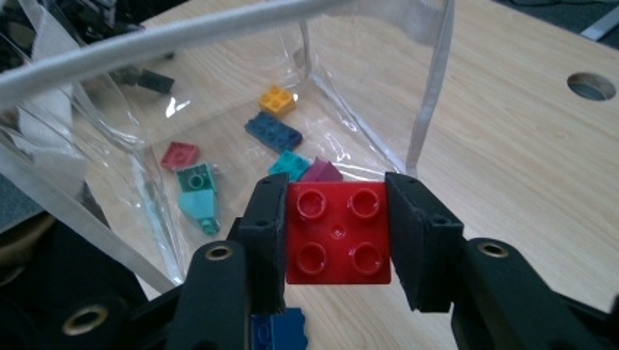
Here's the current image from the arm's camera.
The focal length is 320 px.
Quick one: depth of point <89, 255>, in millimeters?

376 millimeters

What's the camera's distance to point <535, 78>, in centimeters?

38.8 centimeters

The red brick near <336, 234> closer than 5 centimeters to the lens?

no

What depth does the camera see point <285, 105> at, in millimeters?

368 millimeters

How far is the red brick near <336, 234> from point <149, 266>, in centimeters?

16.1 centimeters

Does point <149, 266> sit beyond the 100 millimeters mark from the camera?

yes

